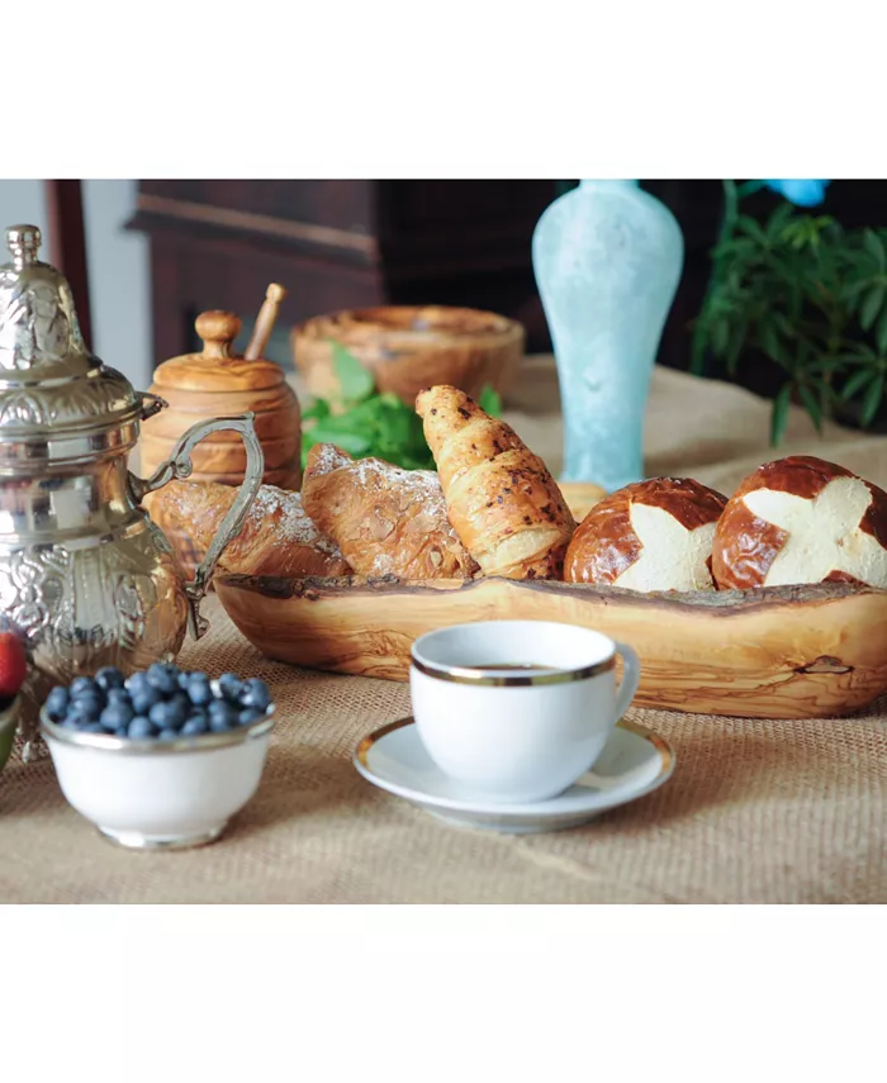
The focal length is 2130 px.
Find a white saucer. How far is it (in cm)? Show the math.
Location: (460, 807)
Edges: (361, 774), (663, 782)
Span in pixels = √((663 - 361)² + (782 - 774)²) = 302 px
Actual span ≈ 14.3 cm
Depth = focal length × actual span / span in pixels = 2130 × 14.3 / 302 = 100.9 cm
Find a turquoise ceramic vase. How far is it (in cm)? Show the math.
Location: (606, 317)
Edges: (603, 484), (608, 183)
Span in pixels = √((608 - 603)² + (484 - 183)²) = 301 px
Actual span ≈ 21.9 cm
Depth = focal length × actual span / span in pixels = 2130 × 21.9 / 301 = 155.0 cm
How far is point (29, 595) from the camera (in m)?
1.058
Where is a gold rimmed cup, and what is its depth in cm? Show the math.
Location: (518, 702)
Edges: (414, 712), (632, 694)
Span in pixels = √((632 - 414)² + (712 - 694)²) = 219 px
Actual span ≈ 10.1 cm
Depth = focal length × actual span / span in pixels = 2130 × 10.1 / 219 = 98.2 cm
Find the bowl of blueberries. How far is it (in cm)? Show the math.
Location: (157, 751)
Edges: (51, 751), (266, 751)
Span in pixels = 266 - 51 = 215 px
Actual span ≈ 9.9 cm
Depth = focal length × actual span / span in pixels = 2130 × 9.9 / 215 = 98.1 cm
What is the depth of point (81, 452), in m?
1.065
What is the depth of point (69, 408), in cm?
105.7
